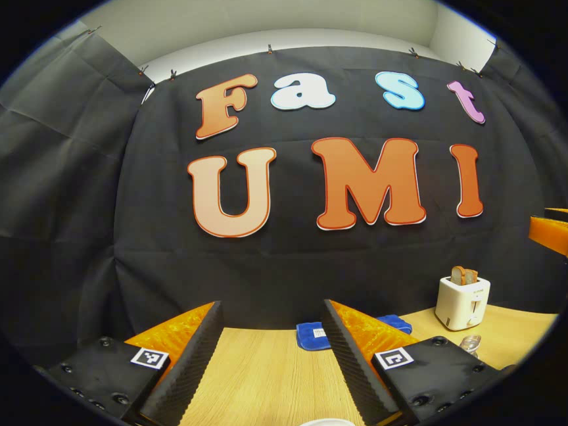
- what is distance between the point at x=103, y=199 and the point at x=409, y=89
Measure in mm. No need to be exact. Leave out the unit.
= 1315
- Taking depth into account, what's the distance between the point at x=302, y=225 and the point at x=406, y=211 in mm? No need to be exact. Leave out the unit.
= 339
- What distance separates the point at x=231, y=71 from the camera in mm? No need to be exact. Leave out the unit.
= 725
- How far are the point at x=388, y=202 and the point at x=414, y=124 from each other in mm? No need to be exact. Leave out the unit.
= 359
- If I'm looking through this camera, how far away is the point at x=414, y=124 in mm? No need to be exact. Leave out the unit.
= 593
